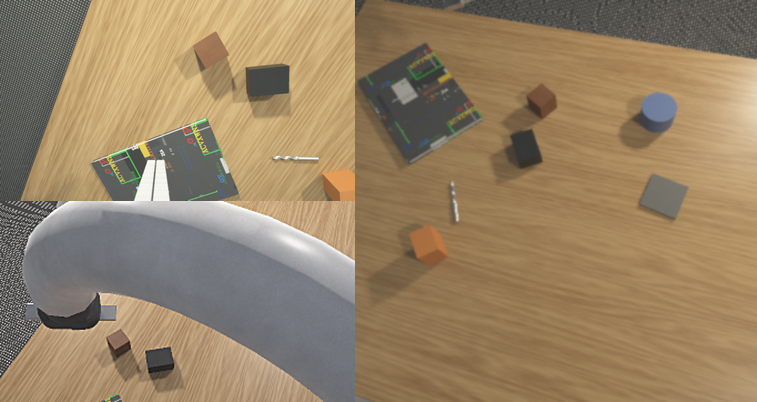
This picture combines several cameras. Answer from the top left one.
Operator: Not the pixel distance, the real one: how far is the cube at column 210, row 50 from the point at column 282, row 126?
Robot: 6.3 inches
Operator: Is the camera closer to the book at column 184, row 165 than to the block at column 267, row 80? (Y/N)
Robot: N
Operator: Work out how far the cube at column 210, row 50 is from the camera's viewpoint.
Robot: 10.5 inches
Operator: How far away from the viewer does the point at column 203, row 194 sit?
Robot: 13.7 inches
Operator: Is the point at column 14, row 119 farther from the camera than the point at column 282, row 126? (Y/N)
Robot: Y
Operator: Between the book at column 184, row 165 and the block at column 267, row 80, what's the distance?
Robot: 6.8 inches
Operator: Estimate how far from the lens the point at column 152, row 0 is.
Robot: 11.3 inches
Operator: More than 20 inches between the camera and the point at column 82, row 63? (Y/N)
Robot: N
